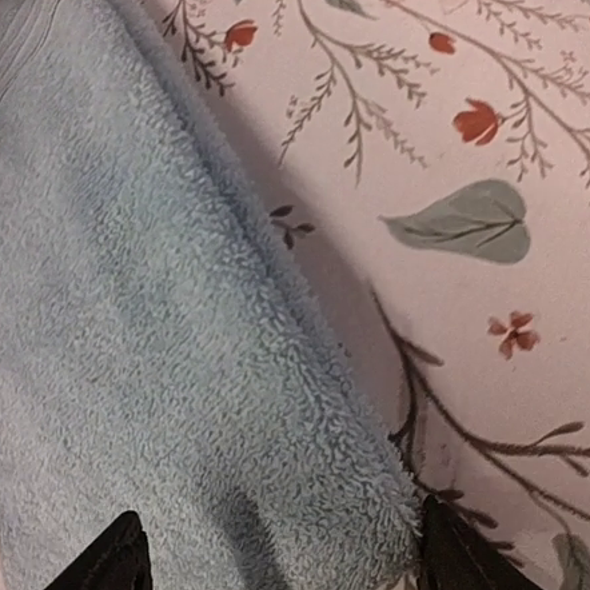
Tell me whether the pale blue terry towel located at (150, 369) sits left of the fingers.
yes
What's the approach distance from the fingertips to the pale blue terry towel? A rough figure will do.
4 cm
